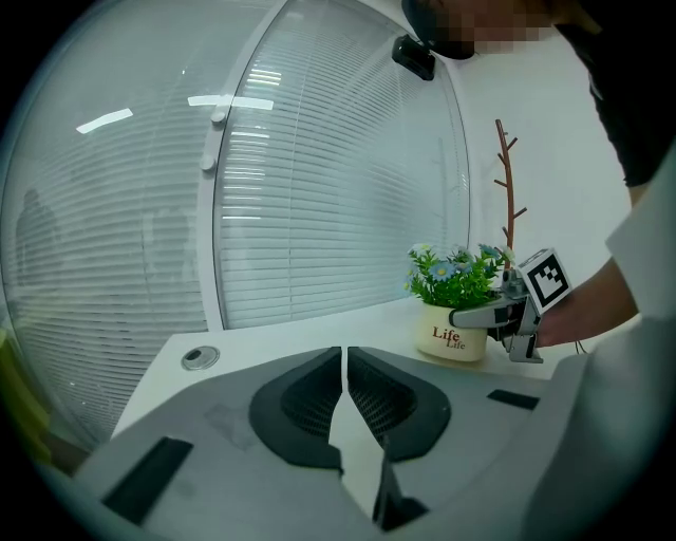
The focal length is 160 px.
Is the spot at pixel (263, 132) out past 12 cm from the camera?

Yes.

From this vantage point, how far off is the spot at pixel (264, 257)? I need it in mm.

~309 mm.

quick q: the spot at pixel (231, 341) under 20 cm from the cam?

No.

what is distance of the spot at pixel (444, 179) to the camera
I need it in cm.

~54.4 cm.

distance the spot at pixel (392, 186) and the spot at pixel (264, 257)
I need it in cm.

~39.5 cm.

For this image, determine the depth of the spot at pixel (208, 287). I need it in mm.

~264 mm.

